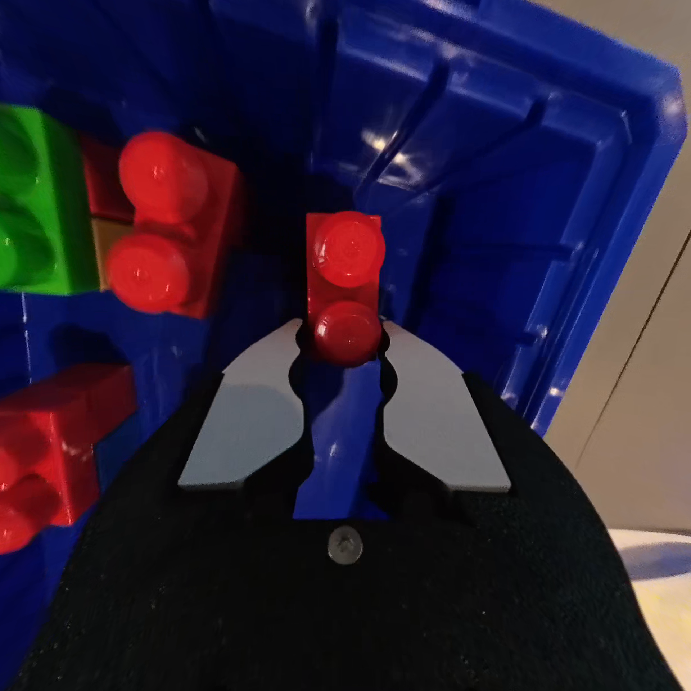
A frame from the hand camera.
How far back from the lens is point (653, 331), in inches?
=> 8.8
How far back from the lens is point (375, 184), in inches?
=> 6.6
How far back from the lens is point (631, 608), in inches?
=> 1.8
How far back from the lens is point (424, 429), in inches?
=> 2.9
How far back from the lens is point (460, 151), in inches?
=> 4.6
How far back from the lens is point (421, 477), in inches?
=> 2.5
